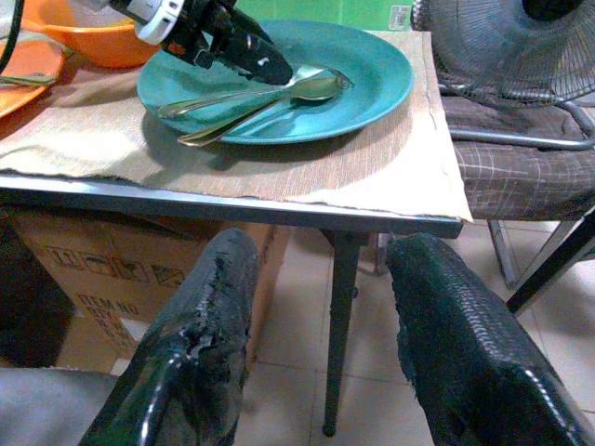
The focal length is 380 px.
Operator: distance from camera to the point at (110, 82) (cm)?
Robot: 38.9 cm
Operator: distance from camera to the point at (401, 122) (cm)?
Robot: 32.7 cm
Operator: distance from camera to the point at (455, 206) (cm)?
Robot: 26.0 cm
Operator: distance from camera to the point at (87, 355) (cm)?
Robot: 86.1 cm
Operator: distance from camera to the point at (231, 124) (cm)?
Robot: 26.4 cm
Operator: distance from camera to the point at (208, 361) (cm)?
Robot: 6.2 cm
